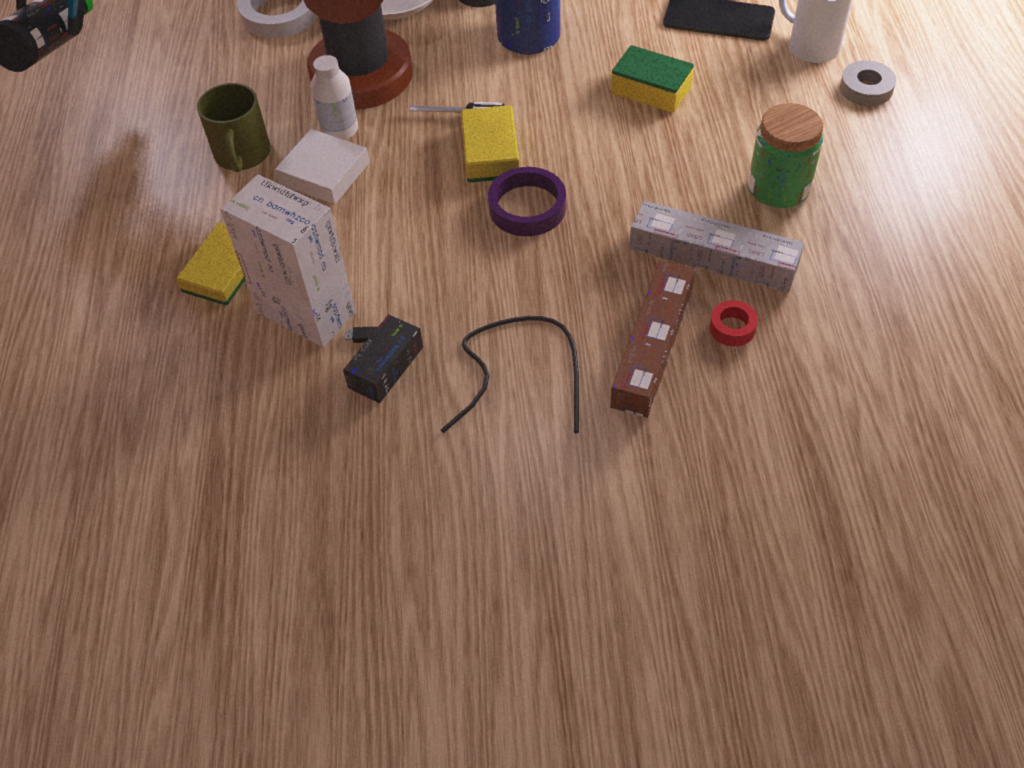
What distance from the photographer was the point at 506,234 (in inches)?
52.91

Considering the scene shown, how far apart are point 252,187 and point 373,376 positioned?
9.28 inches

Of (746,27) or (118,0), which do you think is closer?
(746,27)

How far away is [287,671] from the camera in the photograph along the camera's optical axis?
1032 mm

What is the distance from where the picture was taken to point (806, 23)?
146.6cm

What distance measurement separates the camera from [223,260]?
130.4cm

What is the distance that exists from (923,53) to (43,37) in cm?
114.2

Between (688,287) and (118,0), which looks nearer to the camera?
(688,287)

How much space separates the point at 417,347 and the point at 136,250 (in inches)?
15.49

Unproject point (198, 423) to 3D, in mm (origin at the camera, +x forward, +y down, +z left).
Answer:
(1200, 43, 340)

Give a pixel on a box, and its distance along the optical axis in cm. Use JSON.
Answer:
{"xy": [716, 246], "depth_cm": 126.7}

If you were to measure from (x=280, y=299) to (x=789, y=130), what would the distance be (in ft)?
2.01

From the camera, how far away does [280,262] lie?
1159 mm

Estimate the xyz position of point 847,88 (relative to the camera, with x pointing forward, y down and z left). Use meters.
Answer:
(1.450, -0.388, -0.440)

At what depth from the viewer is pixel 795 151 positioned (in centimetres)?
127.3

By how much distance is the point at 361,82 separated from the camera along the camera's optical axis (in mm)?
1466

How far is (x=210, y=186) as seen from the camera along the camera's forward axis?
1.41m

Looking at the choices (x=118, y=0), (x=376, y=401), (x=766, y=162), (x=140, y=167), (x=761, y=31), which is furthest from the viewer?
(x=118, y=0)
